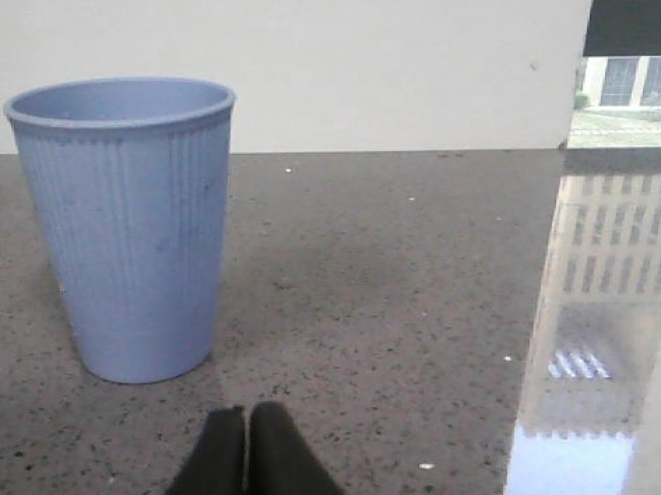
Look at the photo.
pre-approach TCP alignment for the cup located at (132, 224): Left by 40 millimetres, up by 4 millimetres.
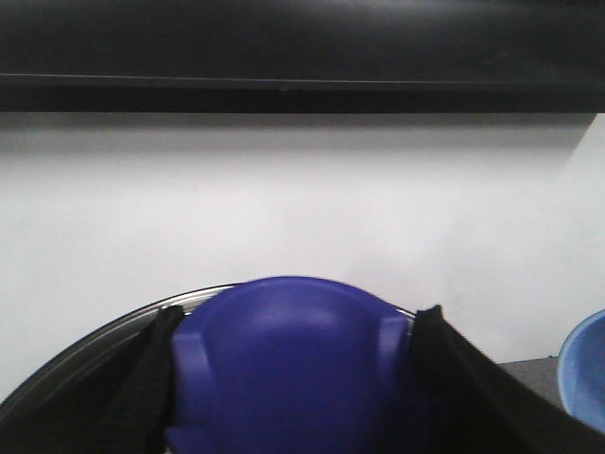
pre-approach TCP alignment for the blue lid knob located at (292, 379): Left by 2 millimetres, down by 3 millimetres.
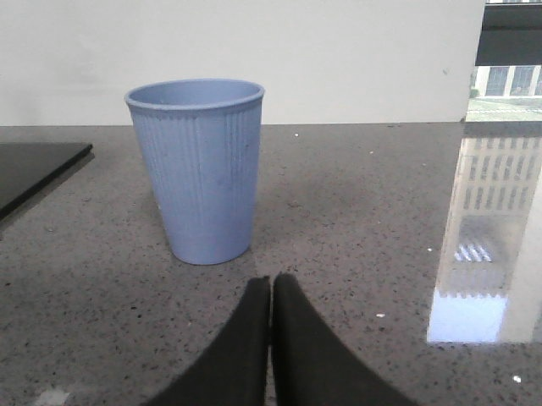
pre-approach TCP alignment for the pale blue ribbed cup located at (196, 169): Left by 42 millimetres, up by 2 millimetres.
